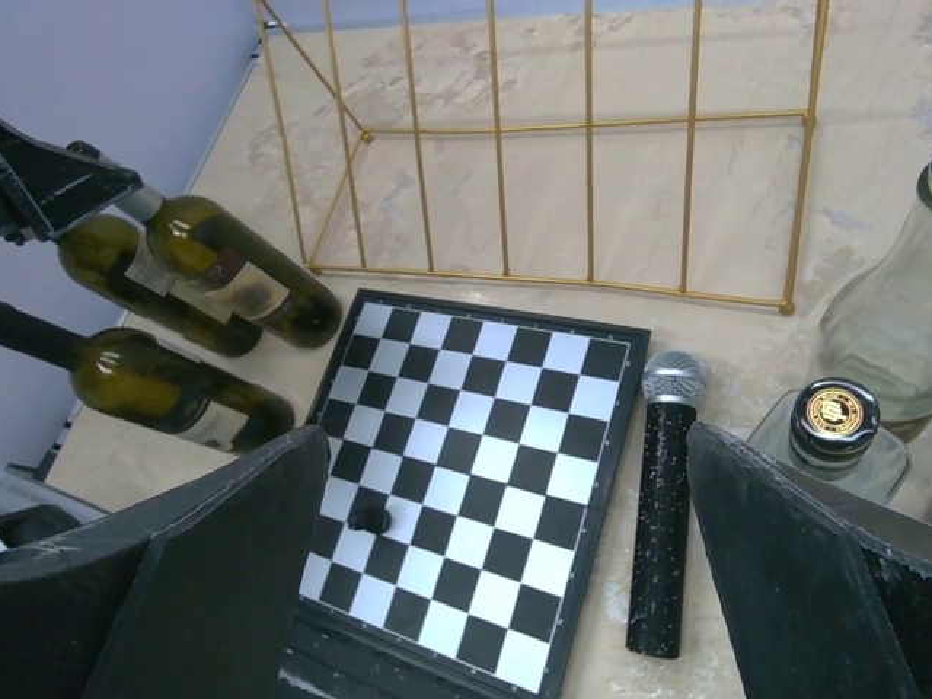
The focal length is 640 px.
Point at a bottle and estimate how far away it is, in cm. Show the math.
Position in the image: (139, 379)
Opposite edges: (112, 416), (143, 333)
Size in pixels = √((143 − 112)² + (416 − 333)²) = 89 px
Real size ≈ 7.1 cm
Depth = focal length × real size / size in pixels = 640 × 7.1 / 89 = 51.1 cm
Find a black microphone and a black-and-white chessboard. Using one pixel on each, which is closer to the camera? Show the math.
Black microphone: at (674, 377), depth ≈ 49.0 cm
Black-and-white chessboard: at (472, 407), depth ≈ 57.3 cm
Compare the depths: 49.0 < 57.3
Closer: black microphone
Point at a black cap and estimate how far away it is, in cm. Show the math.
Position in the image: (838, 418)
Opposite edges: (822, 459), (848, 381)
Size in pixels = √((848 − 822)² + (459 − 381)²) = 82 px
Real size ≈ 3.1 cm
Depth = focal length × real size / size in pixels = 640 × 3.1 / 82 = 24.2 cm
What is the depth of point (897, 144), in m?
0.55
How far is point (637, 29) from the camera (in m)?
0.70
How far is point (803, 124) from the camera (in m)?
0.58
